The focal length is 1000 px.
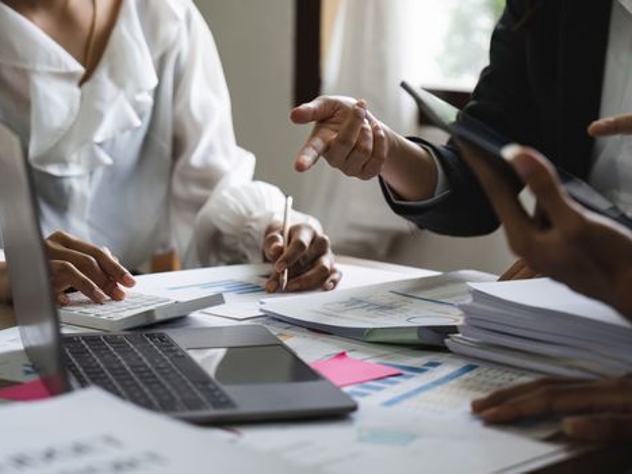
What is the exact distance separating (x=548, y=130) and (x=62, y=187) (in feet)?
2.67

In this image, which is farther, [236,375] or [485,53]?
[485,53]

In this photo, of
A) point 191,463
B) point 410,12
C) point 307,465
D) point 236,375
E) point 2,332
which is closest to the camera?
point 191,463

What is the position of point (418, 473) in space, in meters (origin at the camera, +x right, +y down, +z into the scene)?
(0.07, 0.16, 0.67)

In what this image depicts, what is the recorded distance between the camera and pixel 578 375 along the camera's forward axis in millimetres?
843

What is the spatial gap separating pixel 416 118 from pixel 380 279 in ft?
4.68

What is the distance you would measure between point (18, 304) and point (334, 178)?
1.87 metres

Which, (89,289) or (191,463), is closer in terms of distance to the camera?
(191,463)

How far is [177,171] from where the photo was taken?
1.90m

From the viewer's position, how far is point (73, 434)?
22.6 inches

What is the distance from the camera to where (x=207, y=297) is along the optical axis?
1.18 m

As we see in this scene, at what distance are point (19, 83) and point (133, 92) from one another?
192 millimetres

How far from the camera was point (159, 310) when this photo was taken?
111 cm

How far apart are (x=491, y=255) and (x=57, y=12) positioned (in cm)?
143

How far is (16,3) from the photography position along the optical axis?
5.54ft

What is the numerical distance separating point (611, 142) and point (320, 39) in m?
1.71

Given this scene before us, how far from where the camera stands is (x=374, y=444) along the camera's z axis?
72 centimetres

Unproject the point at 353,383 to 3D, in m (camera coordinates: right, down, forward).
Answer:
(0.03, 0.13, 0.88)

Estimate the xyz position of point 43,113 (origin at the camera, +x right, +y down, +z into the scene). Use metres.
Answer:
(-0.44, -0.20, 1.63)

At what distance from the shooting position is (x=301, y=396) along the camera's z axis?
2.62 ft

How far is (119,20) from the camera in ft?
5.77

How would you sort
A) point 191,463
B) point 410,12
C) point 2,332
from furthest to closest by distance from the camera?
1. point 410,12
2. point 2,332
3. point 191,463
